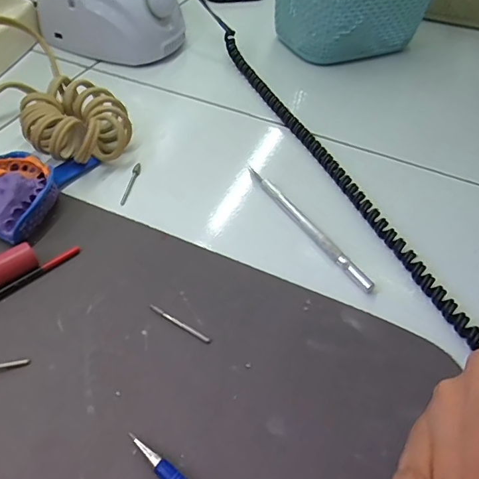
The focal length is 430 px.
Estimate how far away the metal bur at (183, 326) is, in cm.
24.8
